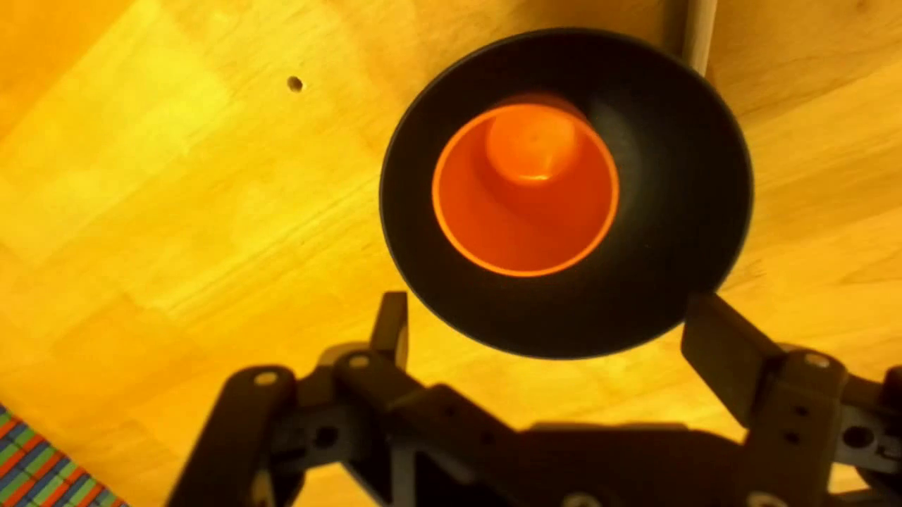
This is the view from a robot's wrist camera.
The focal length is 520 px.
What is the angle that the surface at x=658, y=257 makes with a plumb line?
roughly 21°

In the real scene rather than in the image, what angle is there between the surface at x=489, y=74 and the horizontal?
roughly 64°

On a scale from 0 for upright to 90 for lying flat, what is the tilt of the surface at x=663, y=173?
roughly 43°

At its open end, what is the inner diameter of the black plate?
roughly 0.163 m

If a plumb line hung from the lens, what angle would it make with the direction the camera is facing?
roughly 34°

